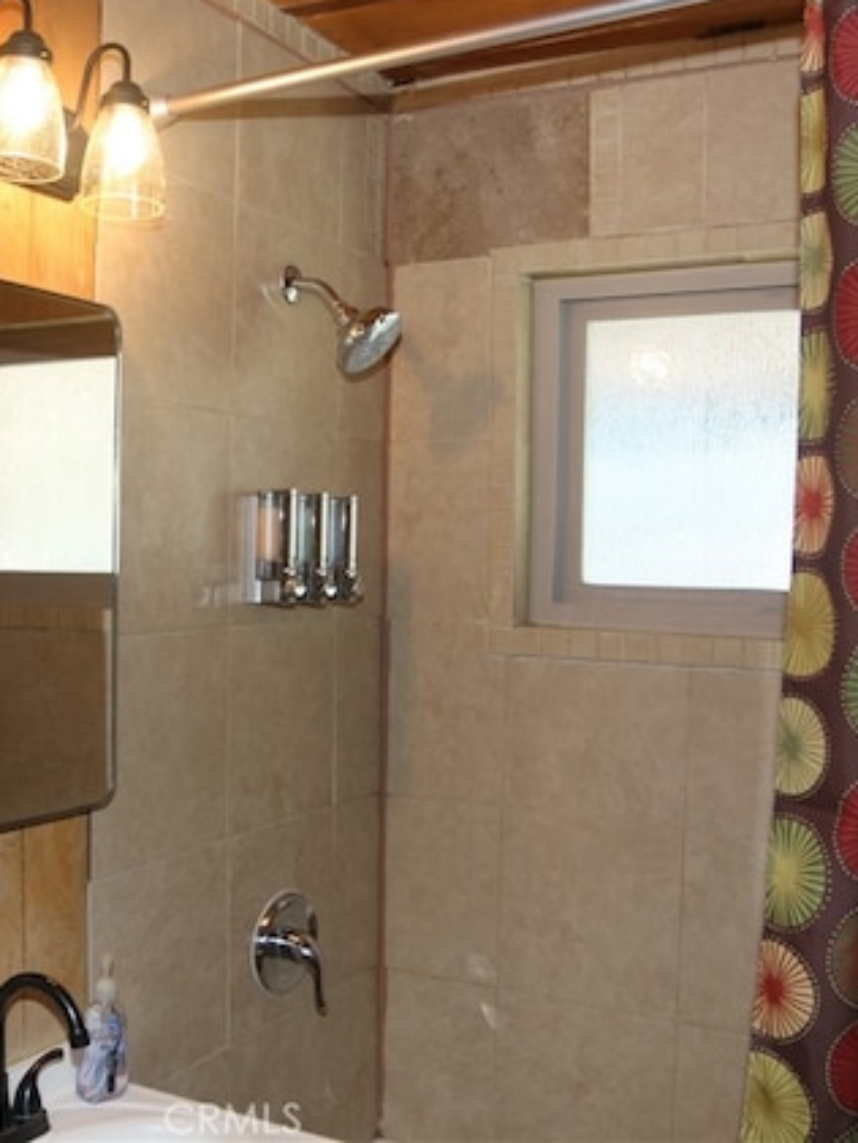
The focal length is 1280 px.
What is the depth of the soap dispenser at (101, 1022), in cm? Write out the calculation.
Opposite edges: (105, 960), (105, 1102)
True size ≈ 19.2 cm
Apparent size = 1102 − 960 = 142 px
Distance from the camera = focal length × true size ÷ apparent size = 1280 × 19.2 ÷ 142 = 173.1 cm
